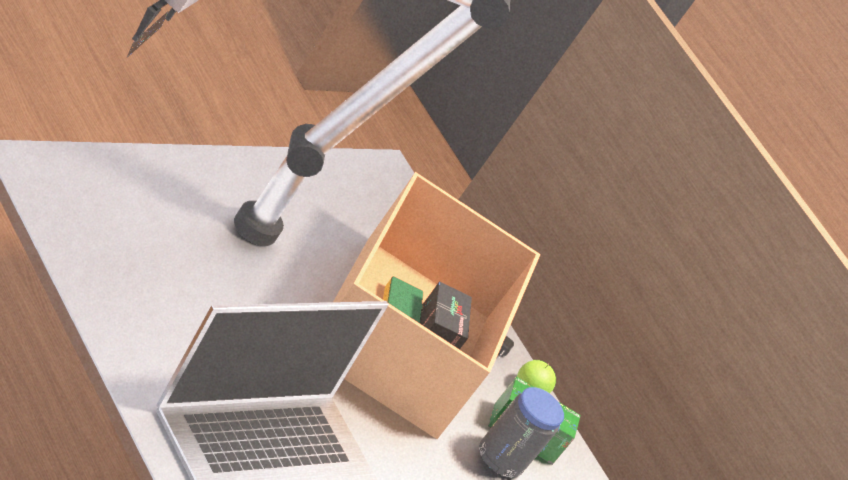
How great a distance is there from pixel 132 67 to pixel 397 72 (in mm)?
1647

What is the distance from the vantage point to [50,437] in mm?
4164

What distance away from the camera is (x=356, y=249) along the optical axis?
12.951ft

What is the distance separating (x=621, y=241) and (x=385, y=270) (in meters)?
0.495

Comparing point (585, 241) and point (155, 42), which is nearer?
point (585, 241)

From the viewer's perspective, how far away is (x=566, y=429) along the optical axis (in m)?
3.764

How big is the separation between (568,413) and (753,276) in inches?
16.92

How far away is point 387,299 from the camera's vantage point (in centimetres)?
384.8

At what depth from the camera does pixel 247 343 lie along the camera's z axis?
338.5cm

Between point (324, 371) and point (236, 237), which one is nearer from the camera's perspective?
point (324, 371)

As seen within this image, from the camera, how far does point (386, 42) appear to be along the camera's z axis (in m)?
5.427

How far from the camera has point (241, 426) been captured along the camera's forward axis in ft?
11.317

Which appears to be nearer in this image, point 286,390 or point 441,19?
point 286,390

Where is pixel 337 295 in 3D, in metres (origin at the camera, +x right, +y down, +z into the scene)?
(-0.146, 0.094, 3.800)

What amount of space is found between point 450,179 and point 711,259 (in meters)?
1.534

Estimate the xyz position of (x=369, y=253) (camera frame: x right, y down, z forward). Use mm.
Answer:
(-89, 22, 3682)

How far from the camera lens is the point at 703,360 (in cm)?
403.1

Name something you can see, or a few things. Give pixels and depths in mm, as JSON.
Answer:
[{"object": "box", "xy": [447, 314], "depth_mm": 3805}, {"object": "laptop", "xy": [268, 392], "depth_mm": 3506}]
